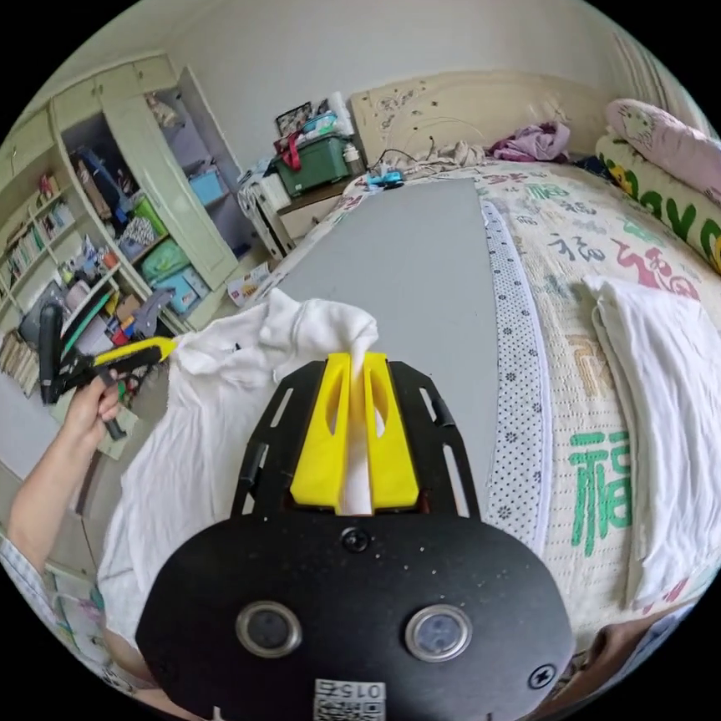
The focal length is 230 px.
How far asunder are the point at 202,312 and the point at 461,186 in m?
2.421

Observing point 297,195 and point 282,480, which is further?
point 297,195

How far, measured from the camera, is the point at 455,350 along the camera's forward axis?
11.29 inches

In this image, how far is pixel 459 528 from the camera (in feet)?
0.150

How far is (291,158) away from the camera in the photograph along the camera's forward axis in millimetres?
1357

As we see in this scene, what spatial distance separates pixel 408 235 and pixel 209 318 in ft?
7.564

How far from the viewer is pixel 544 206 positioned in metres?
0.500

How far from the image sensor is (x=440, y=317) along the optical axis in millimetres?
331

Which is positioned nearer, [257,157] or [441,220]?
[441,220]

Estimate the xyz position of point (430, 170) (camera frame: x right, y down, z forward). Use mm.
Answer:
(413, -1108, 1072)

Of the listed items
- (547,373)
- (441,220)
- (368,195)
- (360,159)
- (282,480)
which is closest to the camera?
(282,480)

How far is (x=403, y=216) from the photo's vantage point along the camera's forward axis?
26.20 inches

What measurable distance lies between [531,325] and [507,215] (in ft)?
1.494

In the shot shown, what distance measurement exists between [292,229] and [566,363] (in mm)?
1937

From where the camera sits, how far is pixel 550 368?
0.227m

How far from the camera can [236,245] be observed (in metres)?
2.463

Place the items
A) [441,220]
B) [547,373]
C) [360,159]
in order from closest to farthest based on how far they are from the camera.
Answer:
[547,373], [441,220], [360,159]

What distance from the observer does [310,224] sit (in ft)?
5.156

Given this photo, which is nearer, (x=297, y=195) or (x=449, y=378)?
(x=449, y=378)

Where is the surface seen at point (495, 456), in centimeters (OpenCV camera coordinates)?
(13.0, 9.3, 19.5)

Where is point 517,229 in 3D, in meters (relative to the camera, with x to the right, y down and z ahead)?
(0.382, -0.316, 0.443)

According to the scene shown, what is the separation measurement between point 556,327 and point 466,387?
16.6cm

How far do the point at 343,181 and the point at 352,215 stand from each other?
99.4 cm
